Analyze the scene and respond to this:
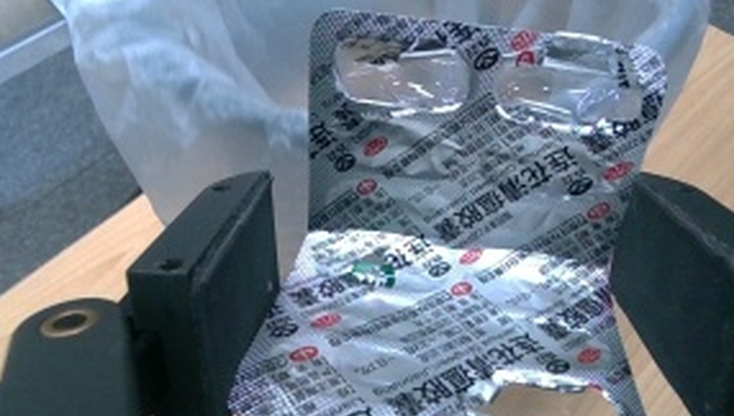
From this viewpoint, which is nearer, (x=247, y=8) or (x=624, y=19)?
(x=624, y=19)

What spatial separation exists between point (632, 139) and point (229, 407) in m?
0.09

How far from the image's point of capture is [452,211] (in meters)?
0.12

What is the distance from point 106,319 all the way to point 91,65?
0.15 m

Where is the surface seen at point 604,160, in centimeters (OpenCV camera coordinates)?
(4.8, -0.9, 10.8)

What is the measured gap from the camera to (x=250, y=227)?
9.4 cm

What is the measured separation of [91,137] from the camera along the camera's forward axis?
1366 millimetres

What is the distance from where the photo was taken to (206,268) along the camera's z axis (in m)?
0.08

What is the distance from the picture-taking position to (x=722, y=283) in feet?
0.24

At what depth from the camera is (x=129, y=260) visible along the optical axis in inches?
18.23

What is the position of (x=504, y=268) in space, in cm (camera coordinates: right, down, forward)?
(2.9, 1.3, 11.6)

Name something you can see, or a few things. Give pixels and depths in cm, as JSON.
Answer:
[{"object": "used foil blister pack", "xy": [470, 258], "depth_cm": 11.9}]

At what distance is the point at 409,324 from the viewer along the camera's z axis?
103mm

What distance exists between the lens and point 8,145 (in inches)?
54.33

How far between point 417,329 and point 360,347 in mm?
11

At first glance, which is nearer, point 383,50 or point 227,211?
point 227,211

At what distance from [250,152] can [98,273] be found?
0.34 metres

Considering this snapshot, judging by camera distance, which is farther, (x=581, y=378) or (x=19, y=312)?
(x=19, y=312)
